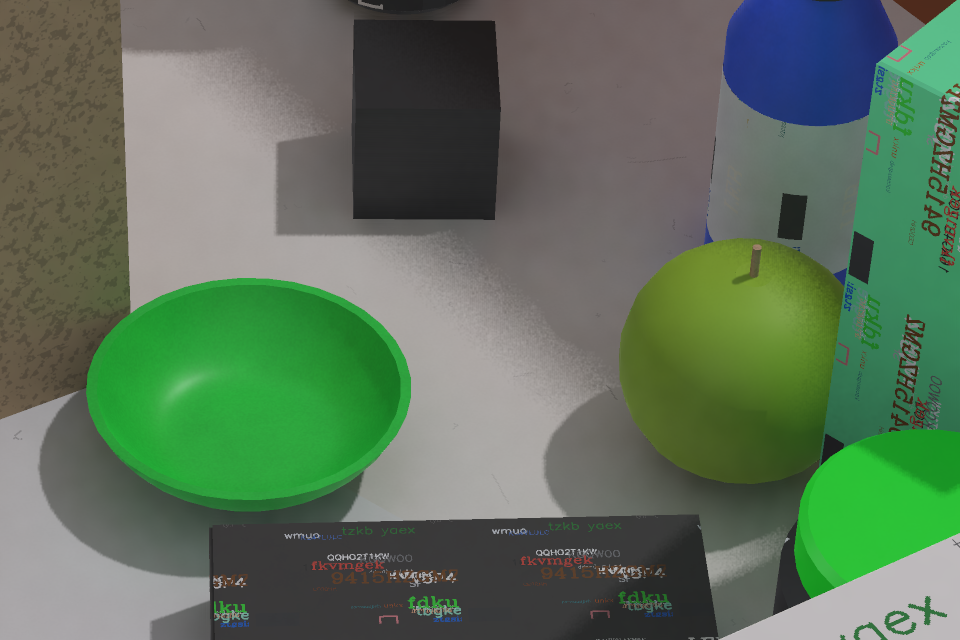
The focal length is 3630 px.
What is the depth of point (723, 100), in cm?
106.7
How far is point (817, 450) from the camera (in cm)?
101.7
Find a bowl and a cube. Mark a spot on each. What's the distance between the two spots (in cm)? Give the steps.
Bowl: at (248, 392), depth: about 105.6 cm
Cube: at (425, 119), depth: about 109.7 cm
Difference in the image plane: about 9.6 cm
Depth difference = 109.7 - 105.6 = 4.1 cm
Total distance = sqrt(difference in the image plane^2 + depth difference^2) = sqrt(9.6^2 + 4.1^2) = 10.4 cm
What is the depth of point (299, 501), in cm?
100.5
